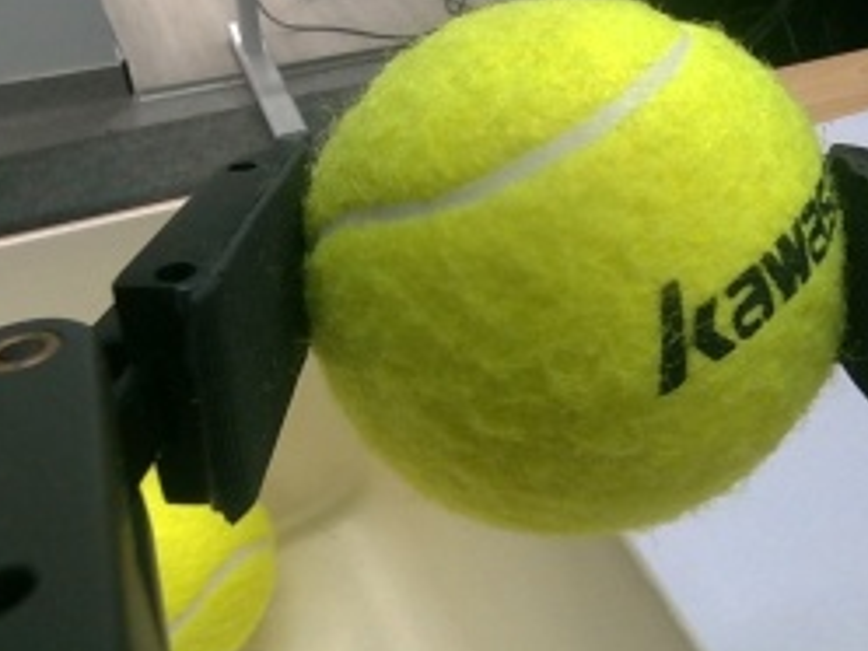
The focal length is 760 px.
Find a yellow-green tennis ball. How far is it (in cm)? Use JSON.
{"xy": [575, 236], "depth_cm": 6.3}
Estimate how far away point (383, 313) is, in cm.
6.9
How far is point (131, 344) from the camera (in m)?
0.073
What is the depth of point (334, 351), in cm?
7.8
